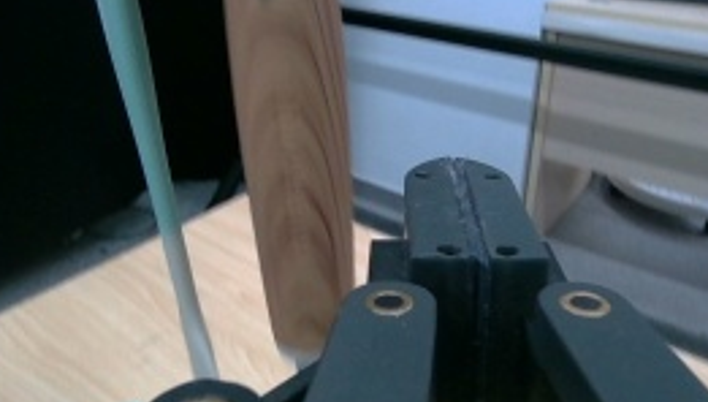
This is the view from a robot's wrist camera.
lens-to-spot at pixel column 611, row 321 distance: 0.06 m.
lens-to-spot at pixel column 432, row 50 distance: 1.62 m.
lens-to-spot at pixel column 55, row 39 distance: 1.44 m.
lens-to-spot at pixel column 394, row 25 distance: 1.34 m.
